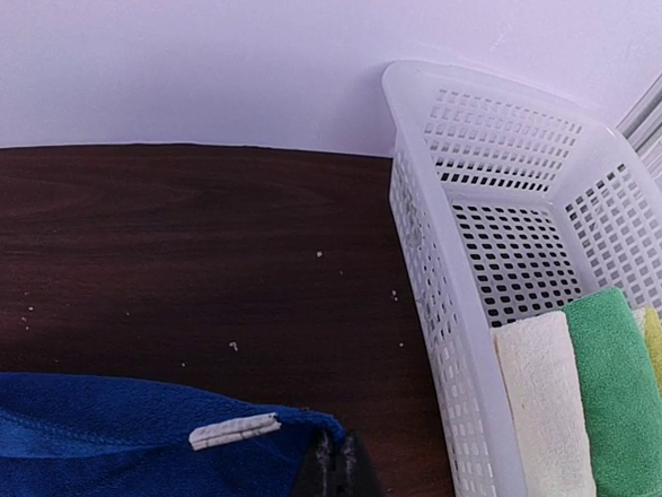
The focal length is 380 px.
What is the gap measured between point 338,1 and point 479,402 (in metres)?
0.229

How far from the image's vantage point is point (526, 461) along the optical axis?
0.179 m

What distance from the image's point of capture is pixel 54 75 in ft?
0.670

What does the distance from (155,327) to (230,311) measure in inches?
1.89

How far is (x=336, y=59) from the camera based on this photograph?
241mm

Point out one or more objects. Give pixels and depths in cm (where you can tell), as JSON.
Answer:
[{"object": "white mesh basket", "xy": [415, 255]}, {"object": "cream-white rolled towel", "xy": [545, 413], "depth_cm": 18.4}, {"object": "green cloth", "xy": [618, 391], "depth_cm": 18.5}]

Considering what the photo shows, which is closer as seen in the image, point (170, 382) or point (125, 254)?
point (170, 382)

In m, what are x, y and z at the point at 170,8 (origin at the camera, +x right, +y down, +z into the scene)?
(-0.099, -0.147, 0.189)

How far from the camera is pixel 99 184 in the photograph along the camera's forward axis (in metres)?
0.247

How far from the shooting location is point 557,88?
271 mm

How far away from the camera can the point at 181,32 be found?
20.5 cm

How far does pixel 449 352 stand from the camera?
0.191m

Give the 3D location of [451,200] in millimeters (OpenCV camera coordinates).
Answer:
(103, -41, 315)

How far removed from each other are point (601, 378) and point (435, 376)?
113 millimetres

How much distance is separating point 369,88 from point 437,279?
0.152 metres

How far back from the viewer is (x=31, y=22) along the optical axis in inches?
6.53

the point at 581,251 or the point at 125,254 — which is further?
the point at 581,251

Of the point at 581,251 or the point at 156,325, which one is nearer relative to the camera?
the point at 156,325
